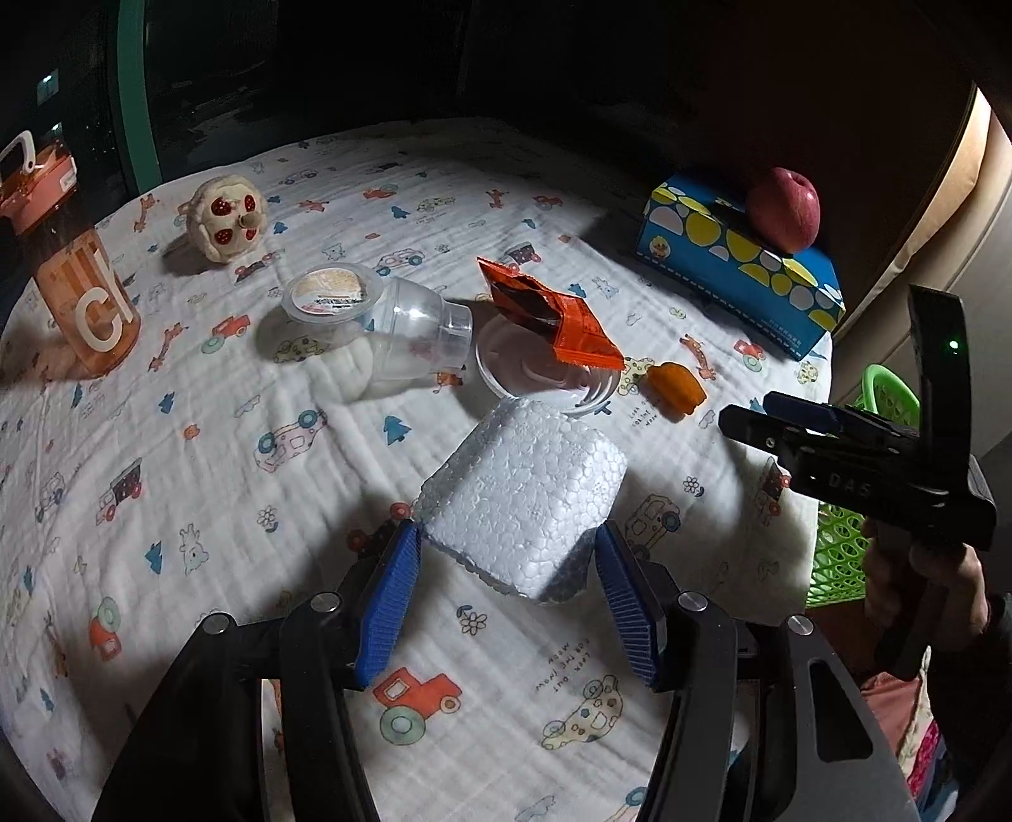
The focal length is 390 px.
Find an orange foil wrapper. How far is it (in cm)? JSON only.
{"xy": [560, 318], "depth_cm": 20.6}
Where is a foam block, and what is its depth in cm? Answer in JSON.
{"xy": [518, 503], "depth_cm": 10.6}
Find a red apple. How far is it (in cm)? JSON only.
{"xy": [782, 203], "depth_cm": 23.5}
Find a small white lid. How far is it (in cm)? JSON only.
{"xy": [518, 363], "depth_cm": 25.3}
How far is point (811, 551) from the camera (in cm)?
20.1
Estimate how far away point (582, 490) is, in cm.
11.3
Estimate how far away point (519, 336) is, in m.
0.263
